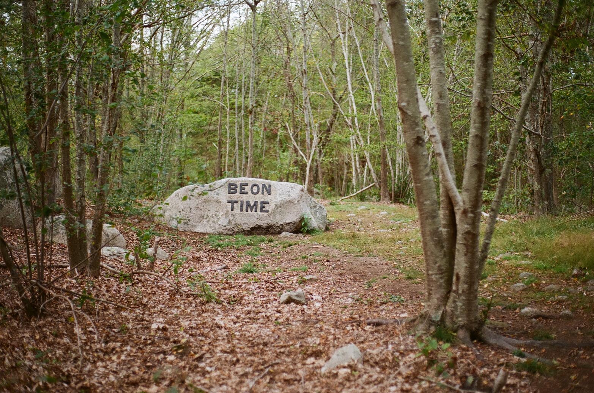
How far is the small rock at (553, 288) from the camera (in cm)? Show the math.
Endpoints: (544, 288), (560, 288)
Real span: about 20.8 cm
Span in pixels = 560 - 544 = 16 px
Focal length: about 400 px
Distance = focal length * real span / span in pixels = 400 * 20.8 / 16 = 520.0 cm
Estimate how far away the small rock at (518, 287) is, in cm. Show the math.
Endpoints: (510, 289), (526, 285)
Real span: about 21.1 cm
Span in pixels = sqrt((526 - 510)^2 + (289 - 285)^2) = 16 px
Distance = focal length * real span / span in pixels = 400 * 21.1 / 16 = 527.5 cm
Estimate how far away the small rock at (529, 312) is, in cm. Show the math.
Endpoints: (520, 311), (542, 312)
Real span: about 23.0 cm
Span in pixels = sqrt((542 - 520)^2 + (312 - 311)^2) = 22 px
Distance = focal length * real span / span in pixels = 400 * 23.0 / 22 = 418.2 cm
